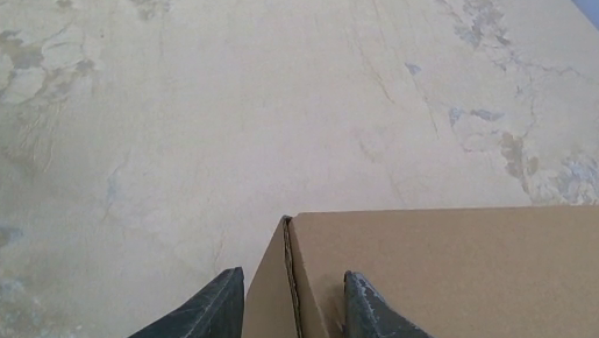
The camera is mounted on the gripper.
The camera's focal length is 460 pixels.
lateral correction for the paper box near 486,274 ... Right 7.3cm.
the paper box near 486,274 distance along gripper axis ... 1.5cm.
